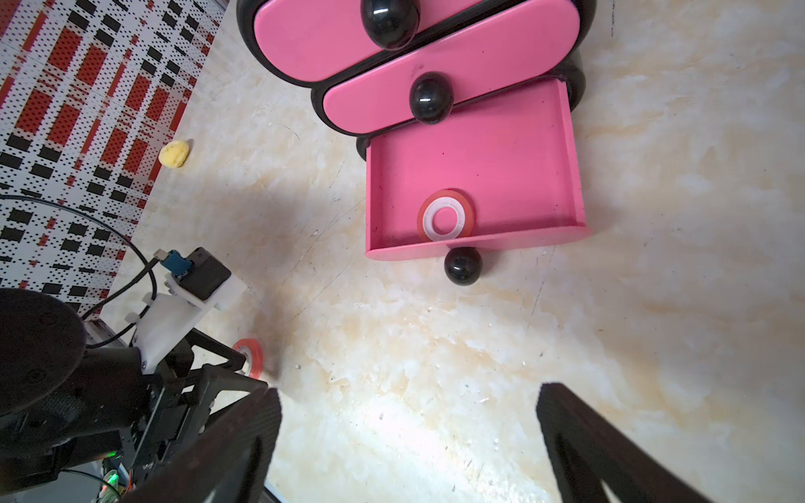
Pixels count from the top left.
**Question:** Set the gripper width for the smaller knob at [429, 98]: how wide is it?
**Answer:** Close to 3.0 cm.

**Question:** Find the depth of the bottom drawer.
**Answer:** I'd estimate 25.7 cm.

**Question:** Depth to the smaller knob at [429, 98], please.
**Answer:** It's 18.7 cm away.

